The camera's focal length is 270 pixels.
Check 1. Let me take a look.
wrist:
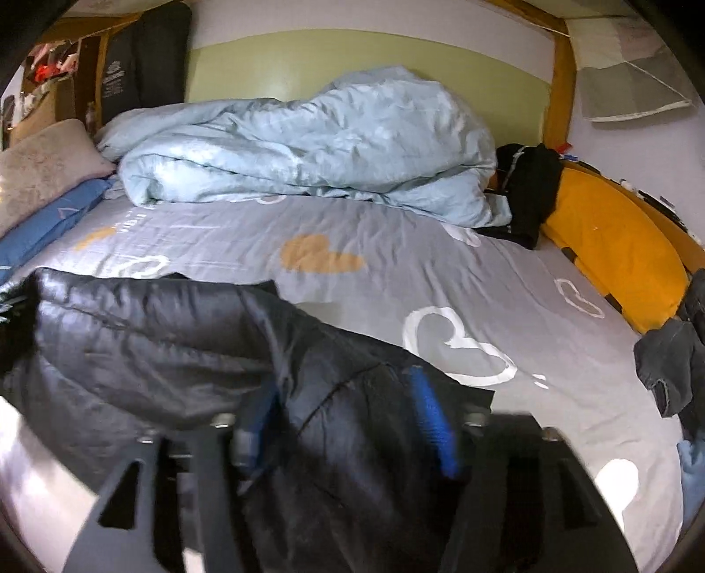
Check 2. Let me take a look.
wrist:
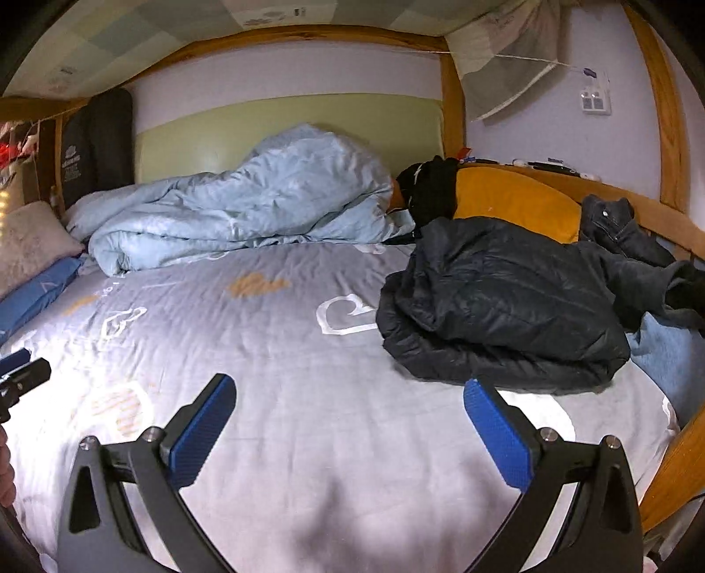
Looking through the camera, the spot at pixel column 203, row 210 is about 70.8 cm away.
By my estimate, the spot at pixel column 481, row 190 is 69.1 cm from the camera.
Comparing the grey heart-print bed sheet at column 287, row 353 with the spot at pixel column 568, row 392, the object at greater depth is the grey heart-print bed sheet at column 287, row 353.
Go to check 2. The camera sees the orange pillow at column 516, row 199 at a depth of 56.4 cm.
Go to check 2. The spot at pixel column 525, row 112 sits 61.5 cm from the camera.
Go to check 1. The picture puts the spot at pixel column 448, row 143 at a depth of 49.2 cm.
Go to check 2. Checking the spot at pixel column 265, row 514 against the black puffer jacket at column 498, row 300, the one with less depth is the spot at pixel column 265, row 514.
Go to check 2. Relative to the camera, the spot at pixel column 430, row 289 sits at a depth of 26.1 cm.
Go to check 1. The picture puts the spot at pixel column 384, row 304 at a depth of 33.2 cm.
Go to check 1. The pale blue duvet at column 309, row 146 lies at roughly 55.9 cm from the camera.
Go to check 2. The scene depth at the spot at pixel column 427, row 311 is 23.6 cm.
